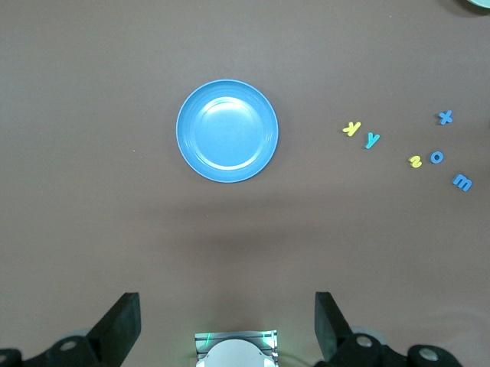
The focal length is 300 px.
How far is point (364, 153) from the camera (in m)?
0.61
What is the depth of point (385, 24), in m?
0.56
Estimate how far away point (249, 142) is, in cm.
59.3
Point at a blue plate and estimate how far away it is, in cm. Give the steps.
Pixel: (227, 120)
Opposite edges: (190, 94), (263, 167)
Span in the image = √((263 − 190)² + (167 − 94)²) = 103 px
Real span ≈ 19.7 cm
Distance = focal length × real span / span in the image = 300 × 19.7 / 103 = 57.4 cm
